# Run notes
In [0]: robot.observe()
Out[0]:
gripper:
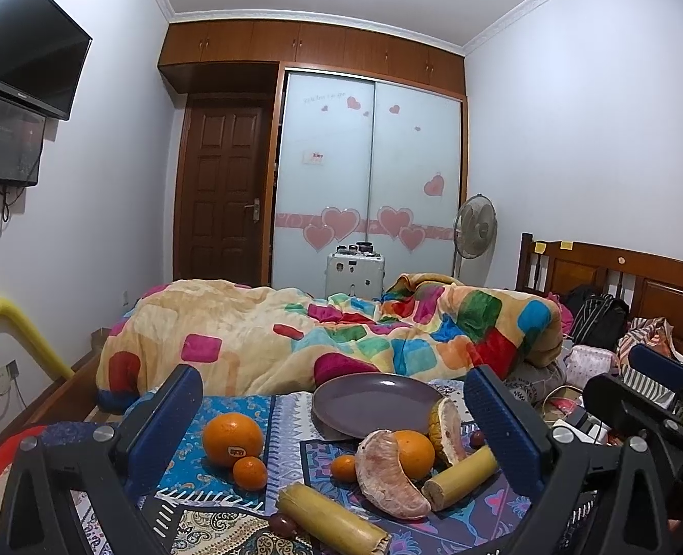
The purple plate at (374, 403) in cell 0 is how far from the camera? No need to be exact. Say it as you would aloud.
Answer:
forty-three centimetres
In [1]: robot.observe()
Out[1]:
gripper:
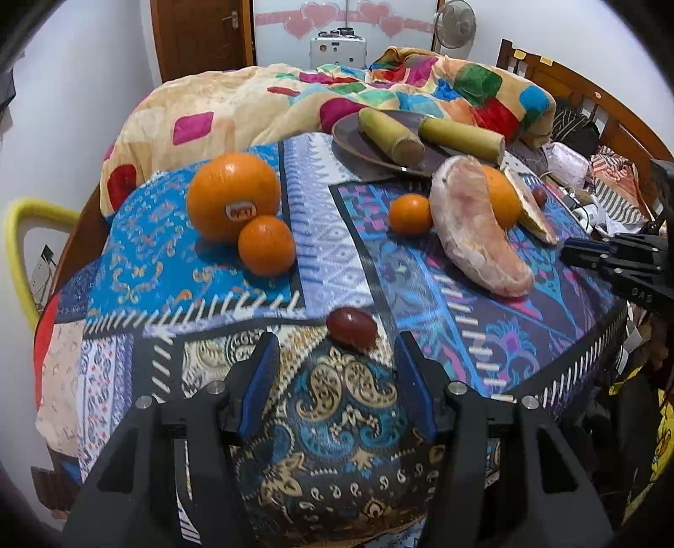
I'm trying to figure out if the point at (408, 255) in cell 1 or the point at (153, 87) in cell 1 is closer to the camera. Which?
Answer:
the point at (408, 255) in cell 1
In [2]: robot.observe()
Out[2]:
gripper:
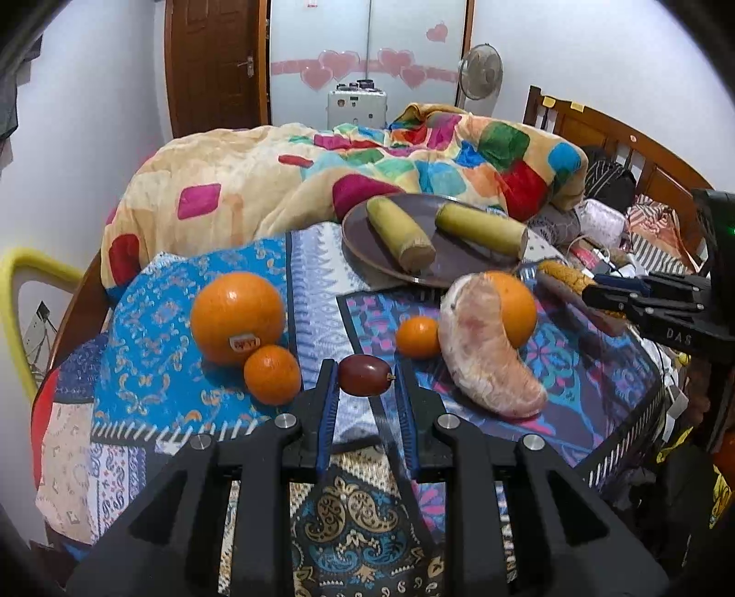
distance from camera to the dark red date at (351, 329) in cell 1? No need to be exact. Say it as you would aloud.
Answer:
twelve centimetres
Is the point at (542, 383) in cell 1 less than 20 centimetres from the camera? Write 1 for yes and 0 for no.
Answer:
1
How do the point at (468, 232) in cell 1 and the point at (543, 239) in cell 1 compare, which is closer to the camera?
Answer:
the point at (468, 232) in cell 1
